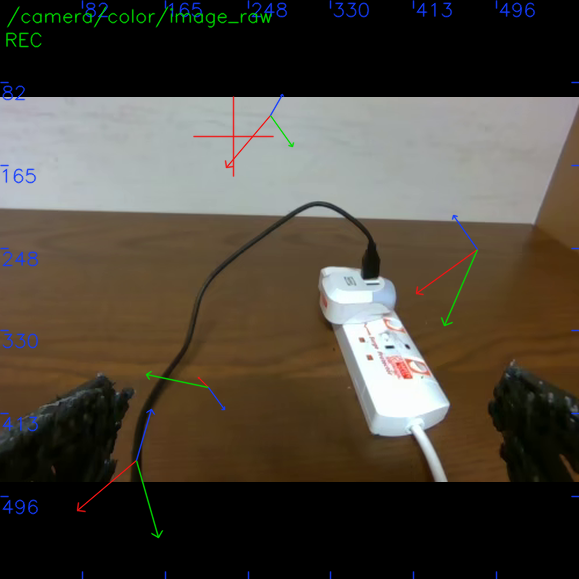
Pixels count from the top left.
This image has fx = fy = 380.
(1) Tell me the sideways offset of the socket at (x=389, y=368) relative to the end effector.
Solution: Right 7 centimeters.
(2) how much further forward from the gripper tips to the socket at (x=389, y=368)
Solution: About 17 centimeters.
